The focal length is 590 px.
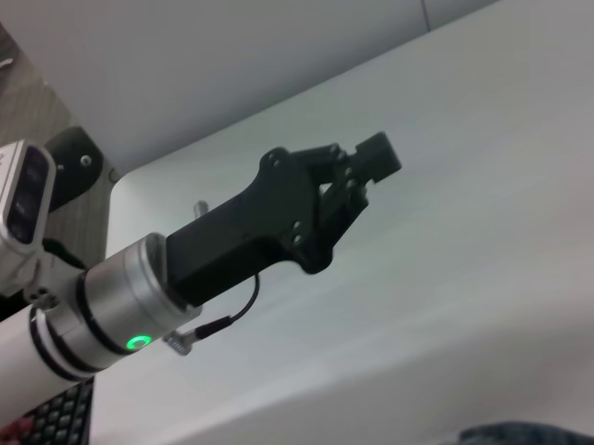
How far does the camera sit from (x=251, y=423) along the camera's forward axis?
39.2 cm

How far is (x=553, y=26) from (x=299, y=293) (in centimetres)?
35.4

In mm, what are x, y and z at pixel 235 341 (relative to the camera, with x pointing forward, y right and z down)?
(445, -46, 90)

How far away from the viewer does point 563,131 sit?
46.2 cm

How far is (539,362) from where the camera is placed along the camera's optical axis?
345 mm

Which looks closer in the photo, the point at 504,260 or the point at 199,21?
the point at 504,260

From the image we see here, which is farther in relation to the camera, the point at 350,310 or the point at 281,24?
the point at 281,24

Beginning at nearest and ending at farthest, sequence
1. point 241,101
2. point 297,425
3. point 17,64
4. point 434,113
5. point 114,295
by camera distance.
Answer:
point 114,295 < point 297,425 < point 434,113 < point 241,101 < point 17,64

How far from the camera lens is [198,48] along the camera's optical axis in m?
0.628

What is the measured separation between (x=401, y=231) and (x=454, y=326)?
0.322ft

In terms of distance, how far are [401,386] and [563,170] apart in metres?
0.204

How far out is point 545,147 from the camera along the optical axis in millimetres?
459

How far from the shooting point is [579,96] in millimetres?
481

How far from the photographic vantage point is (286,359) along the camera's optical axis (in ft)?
1.362

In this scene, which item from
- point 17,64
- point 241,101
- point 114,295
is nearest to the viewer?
point 114,295

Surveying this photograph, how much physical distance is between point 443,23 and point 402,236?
31.7 centimetres

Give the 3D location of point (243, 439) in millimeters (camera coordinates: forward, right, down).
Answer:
(386, -35, 142)

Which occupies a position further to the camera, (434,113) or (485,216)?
(434,113)

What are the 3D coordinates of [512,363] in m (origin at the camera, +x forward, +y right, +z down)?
(0.351, 0.128, 0.084)

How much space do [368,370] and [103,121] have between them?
436mm

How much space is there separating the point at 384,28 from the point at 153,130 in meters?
0.285

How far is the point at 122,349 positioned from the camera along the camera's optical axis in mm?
306

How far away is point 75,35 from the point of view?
1.938 ft
